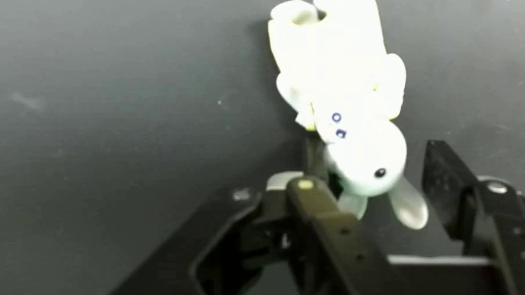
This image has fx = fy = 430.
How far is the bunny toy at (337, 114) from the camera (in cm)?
15.6
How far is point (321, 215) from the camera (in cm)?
10.4
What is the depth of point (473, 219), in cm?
12.4
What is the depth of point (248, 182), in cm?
18.0
